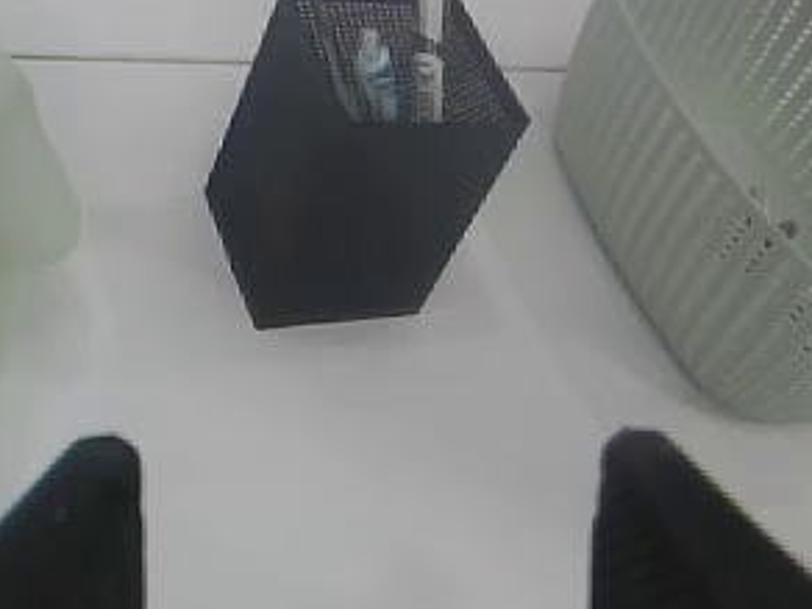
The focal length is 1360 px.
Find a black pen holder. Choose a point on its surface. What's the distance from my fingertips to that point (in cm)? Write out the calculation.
Where the fingertips would meet: at (373, 528), depth ~ 12.0 cm
Black pen holder: at (340, 209), depth ~ 46.4 cm
Ahead = object depth - fingertip depth = 46.4 - 12.0 = 34.4 cm
Right of the fingertips ~ -0.5 cm
Down from the fingertips ~ -1.8 cm
Total distance = sqrt(ahead**2 + right**2 + down**2) = sqrt(34.4**2 + (-0.5)**2 + (-1.8)**2) = 34.5 cm
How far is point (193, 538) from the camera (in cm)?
43.8
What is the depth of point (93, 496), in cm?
10.3
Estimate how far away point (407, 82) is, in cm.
45.8
